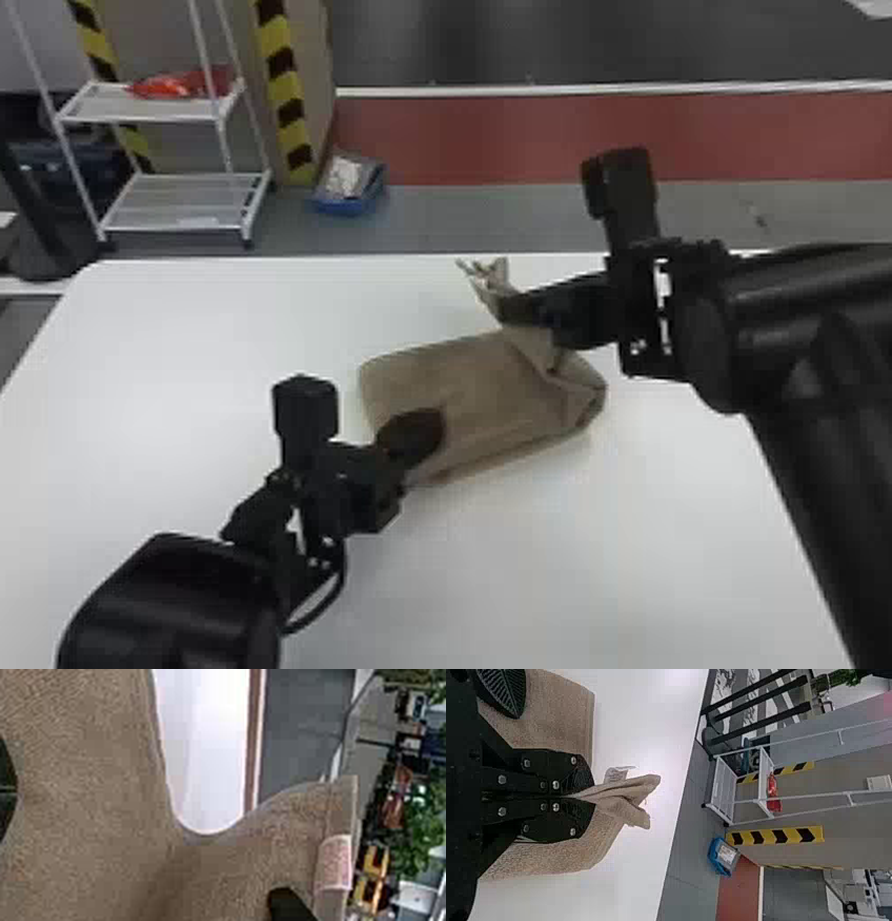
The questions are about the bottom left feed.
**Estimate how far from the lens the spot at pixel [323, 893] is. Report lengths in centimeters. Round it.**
25 cm

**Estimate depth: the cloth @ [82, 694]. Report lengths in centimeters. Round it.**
24 cm

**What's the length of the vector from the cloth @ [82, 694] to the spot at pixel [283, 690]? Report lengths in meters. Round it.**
3.40 m

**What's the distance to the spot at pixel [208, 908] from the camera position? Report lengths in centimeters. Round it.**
26 cm

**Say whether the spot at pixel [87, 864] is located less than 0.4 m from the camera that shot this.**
yes

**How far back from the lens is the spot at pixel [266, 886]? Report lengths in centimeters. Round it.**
26 cm

